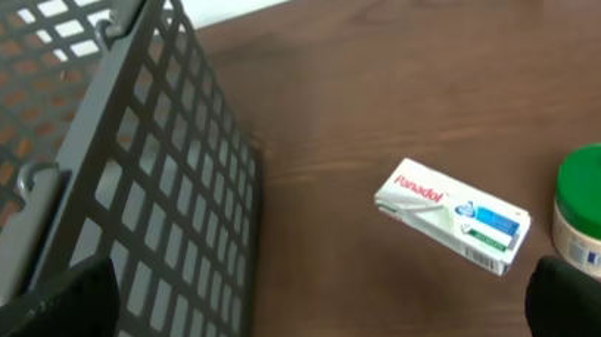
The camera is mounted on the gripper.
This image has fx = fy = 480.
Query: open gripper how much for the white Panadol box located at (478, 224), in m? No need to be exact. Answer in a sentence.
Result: The white Panadol box located at (478, 224) has a width of 0.05 m.
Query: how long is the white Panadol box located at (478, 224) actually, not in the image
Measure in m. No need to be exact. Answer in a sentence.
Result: The span of the white Panadol box located at (478, 224) along its longest direction is 0.12 m.
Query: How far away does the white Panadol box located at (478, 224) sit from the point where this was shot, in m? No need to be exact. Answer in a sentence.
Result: In this image, the depth of the white Panadol box located at (478, 224) is roughly 0.38 m.
